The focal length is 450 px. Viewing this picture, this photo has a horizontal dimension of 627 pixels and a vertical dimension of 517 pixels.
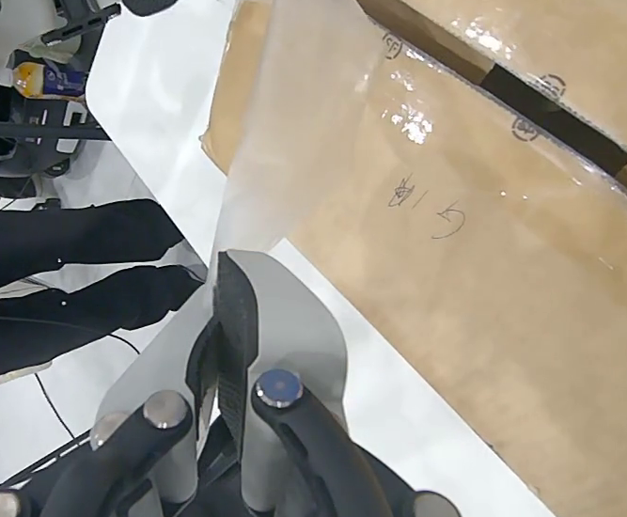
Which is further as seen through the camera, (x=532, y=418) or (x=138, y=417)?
(x=532, y=418)

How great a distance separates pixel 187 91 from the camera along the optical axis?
51.0cm

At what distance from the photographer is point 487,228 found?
205 millimetres

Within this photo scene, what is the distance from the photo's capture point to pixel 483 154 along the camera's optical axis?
0.654ft

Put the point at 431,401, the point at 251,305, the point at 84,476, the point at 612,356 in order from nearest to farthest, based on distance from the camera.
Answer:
the point at 84,476, the point at 251,305, the point at 612,356, the point at 431,401

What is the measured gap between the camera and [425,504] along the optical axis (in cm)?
7.2

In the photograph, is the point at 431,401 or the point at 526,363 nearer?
the point at 526,363

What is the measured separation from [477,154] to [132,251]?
0.97 metres

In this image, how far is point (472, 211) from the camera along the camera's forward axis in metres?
0.21

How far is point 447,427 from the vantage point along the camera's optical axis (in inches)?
16.41

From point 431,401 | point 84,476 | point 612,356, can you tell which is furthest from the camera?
point 431,401

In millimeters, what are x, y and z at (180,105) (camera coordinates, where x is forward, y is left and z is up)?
(518, 157, 175)

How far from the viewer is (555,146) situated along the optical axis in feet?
0.61

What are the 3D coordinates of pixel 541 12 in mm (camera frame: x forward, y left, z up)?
(180, -85, 91)

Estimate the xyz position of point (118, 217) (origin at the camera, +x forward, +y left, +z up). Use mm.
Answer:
(1000, 449, 84)

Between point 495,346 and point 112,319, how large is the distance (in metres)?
0.91

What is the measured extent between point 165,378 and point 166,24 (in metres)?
0.53

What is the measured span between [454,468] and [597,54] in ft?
1.18

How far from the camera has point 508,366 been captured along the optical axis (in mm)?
213

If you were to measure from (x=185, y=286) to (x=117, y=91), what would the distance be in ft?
2.12

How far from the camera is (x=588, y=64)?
17.5cm

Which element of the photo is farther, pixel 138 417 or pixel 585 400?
pixel 585 400

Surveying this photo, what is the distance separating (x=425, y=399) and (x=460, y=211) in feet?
0.86
